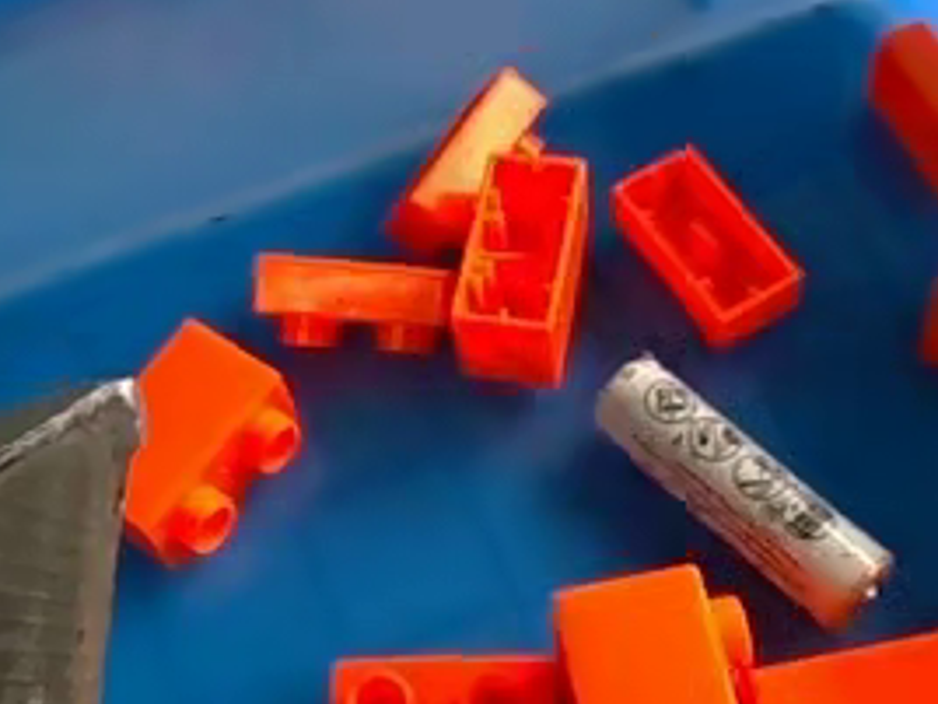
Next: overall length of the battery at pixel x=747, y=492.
Roughly 46 millimetres

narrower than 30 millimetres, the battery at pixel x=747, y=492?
Yes

